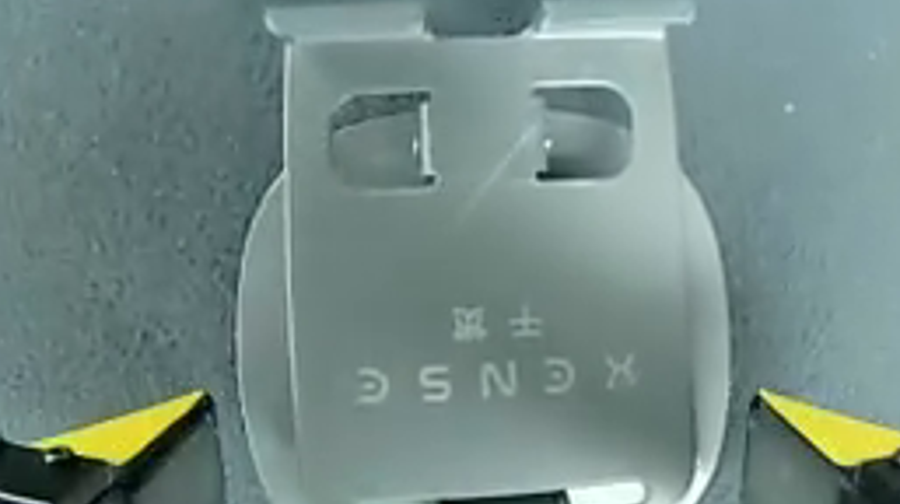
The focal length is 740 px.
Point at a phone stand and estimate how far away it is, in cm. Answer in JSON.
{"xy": [485, 306], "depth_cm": 10.4}
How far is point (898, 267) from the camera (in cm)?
13.1
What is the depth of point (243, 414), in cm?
12.0
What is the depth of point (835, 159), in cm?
13.3
